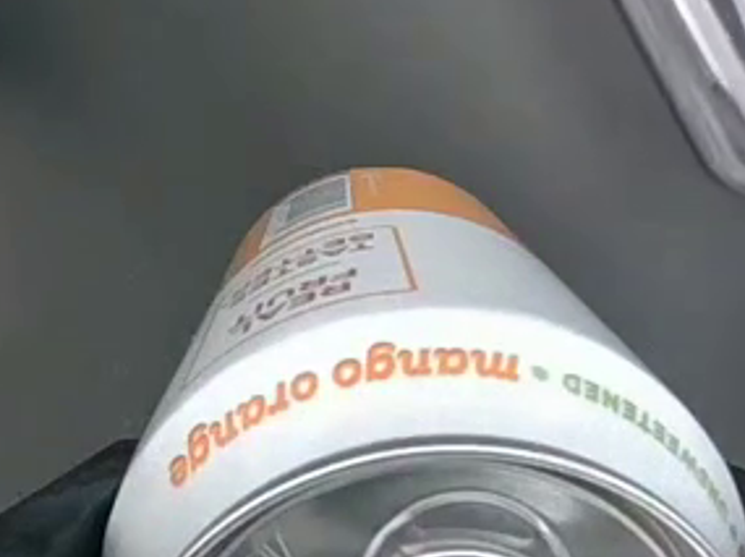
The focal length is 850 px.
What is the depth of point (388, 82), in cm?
28.7
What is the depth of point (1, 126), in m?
0.313
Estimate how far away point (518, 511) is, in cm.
8.6
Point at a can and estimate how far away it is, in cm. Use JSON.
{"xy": [430, 553], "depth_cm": 8.8}
